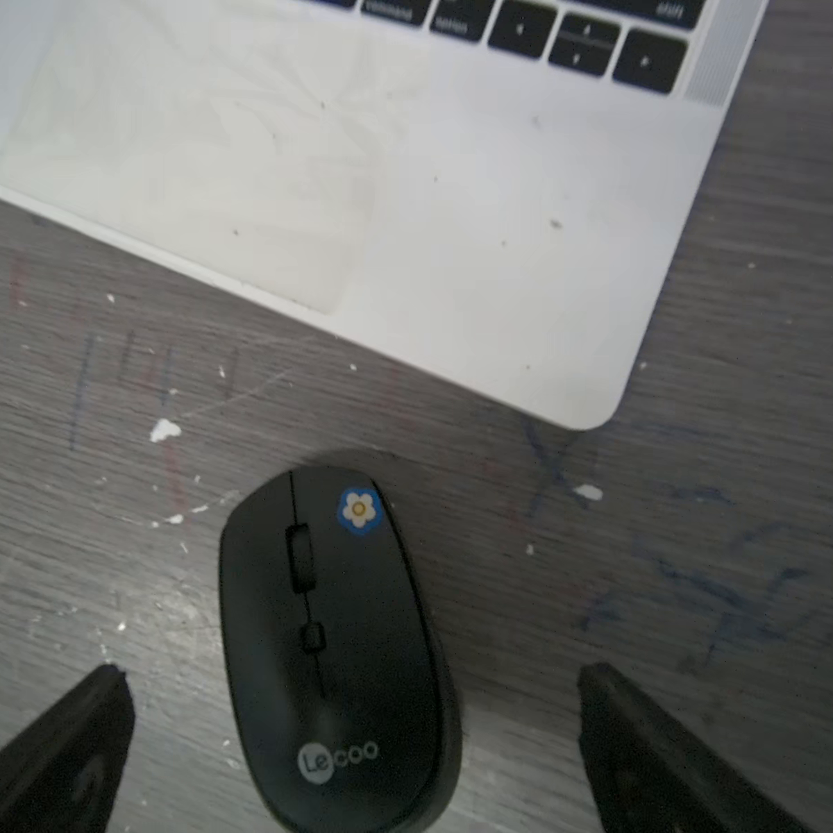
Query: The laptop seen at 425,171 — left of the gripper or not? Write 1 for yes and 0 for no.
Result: 0
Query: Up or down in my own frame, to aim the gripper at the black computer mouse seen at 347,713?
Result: Move down.
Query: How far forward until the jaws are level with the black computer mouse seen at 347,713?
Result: I'd say 1.2 centimetres.
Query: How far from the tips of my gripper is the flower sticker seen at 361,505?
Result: Around 4.4 centimetres, I'd say.
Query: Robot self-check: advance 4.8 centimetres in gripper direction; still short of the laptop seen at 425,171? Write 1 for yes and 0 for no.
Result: 1
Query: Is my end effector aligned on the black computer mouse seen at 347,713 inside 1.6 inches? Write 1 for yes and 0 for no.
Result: 1
